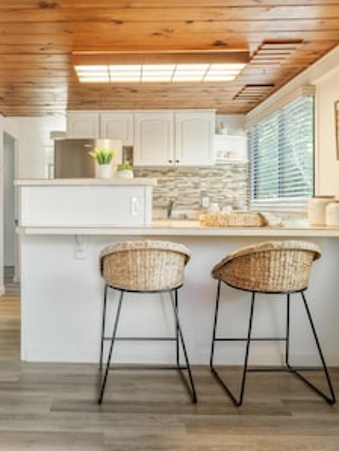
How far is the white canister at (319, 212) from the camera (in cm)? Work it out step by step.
Opposite edges: (321, 195), (321, 226)
Physical size: about 22.1 cm
Size in pixels = 226 - 195 = 31 px
Focal length: about 470 px
Depth = focal length * physical size / size in pixels = 470 * 22.1 / 31 = 335.1 cm
